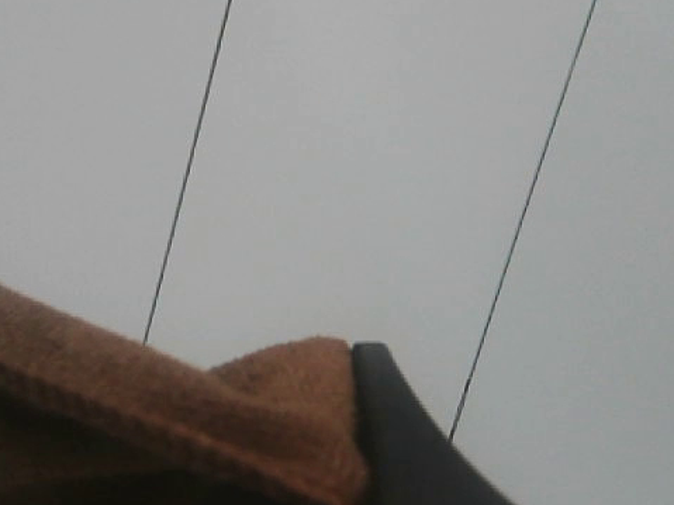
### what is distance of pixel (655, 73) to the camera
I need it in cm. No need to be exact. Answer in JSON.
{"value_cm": 54}

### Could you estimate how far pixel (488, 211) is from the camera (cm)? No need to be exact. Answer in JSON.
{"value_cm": 58}

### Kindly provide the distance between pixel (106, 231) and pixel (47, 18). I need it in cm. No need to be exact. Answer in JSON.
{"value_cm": 19}

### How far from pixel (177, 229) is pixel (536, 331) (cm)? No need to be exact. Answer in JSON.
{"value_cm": 32}

